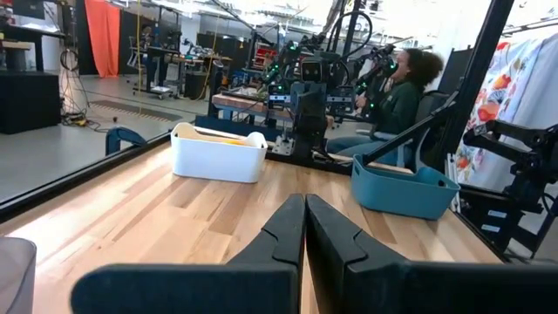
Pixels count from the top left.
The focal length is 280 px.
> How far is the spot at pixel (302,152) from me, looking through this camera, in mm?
approximately 771 millimetres
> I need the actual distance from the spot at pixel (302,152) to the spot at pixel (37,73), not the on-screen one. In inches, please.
approximately 134.7 inches
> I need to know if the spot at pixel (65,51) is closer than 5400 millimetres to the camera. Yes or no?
yes
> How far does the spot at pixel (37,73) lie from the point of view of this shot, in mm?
approximately 2876 millimetres
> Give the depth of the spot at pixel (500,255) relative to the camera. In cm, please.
approximately 49.3 centimetres
